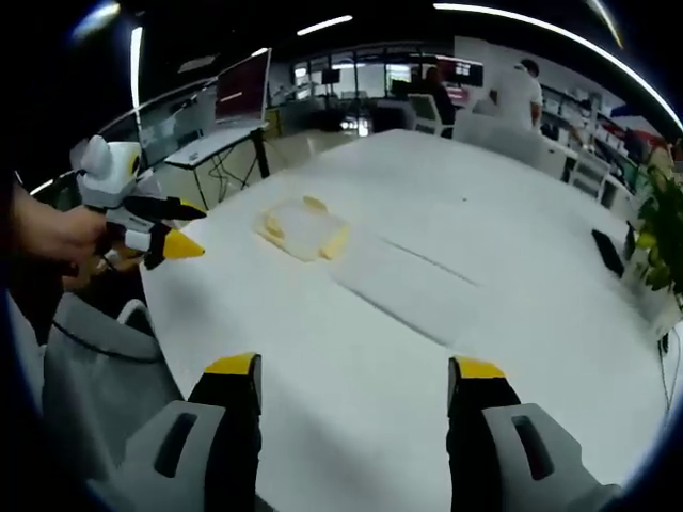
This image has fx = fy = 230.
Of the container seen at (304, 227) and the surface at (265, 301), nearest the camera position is the surface at (265, 301).
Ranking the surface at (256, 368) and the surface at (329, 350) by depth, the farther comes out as the surface at (329, 350).
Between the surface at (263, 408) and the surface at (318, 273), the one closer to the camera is the surface at (263, 408).
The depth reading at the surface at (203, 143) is 21 inches.
